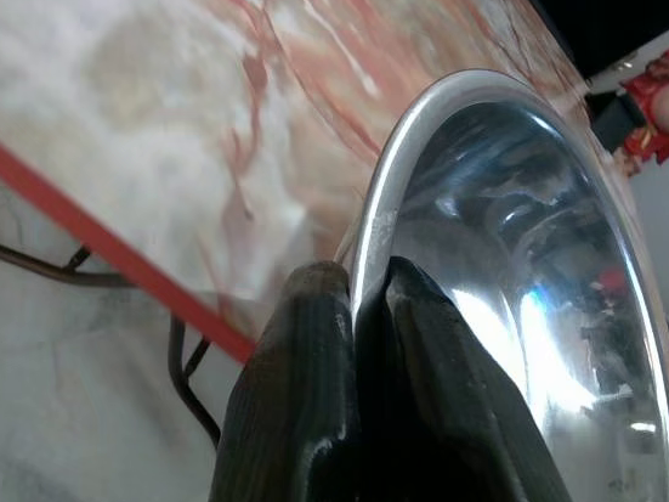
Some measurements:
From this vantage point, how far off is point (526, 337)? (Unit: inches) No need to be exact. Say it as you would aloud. seven inches
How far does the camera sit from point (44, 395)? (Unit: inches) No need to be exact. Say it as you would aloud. thirty-one inches
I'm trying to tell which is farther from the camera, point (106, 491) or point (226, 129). point (106, 491)
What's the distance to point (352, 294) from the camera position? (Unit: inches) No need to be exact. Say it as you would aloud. three inches
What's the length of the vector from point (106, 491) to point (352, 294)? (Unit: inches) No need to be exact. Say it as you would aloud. thirty-five inches
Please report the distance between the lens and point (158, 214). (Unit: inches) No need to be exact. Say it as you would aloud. six inches
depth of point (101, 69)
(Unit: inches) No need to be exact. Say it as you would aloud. seven inches
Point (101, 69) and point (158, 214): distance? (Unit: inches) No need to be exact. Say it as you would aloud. two inches
